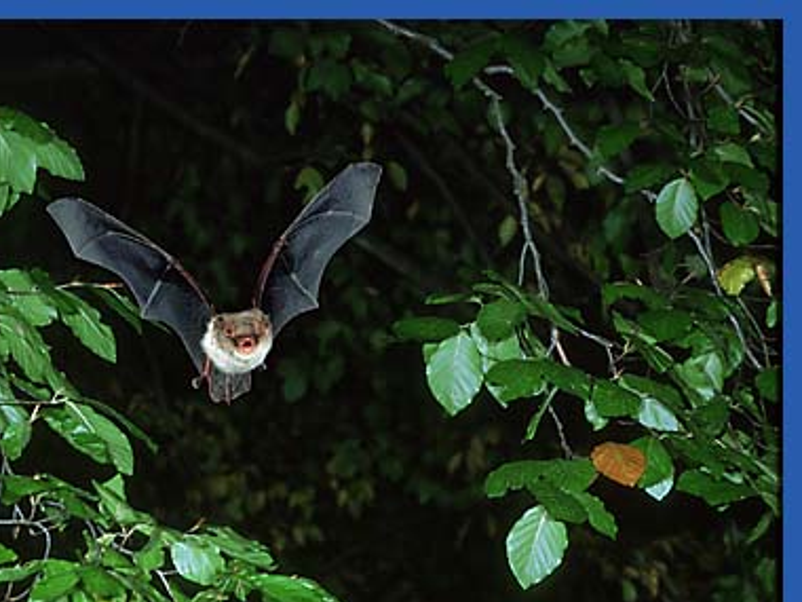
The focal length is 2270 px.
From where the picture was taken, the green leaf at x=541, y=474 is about 140cm away.
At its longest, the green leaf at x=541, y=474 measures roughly 7cm.
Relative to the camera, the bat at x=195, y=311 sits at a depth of 153cm.
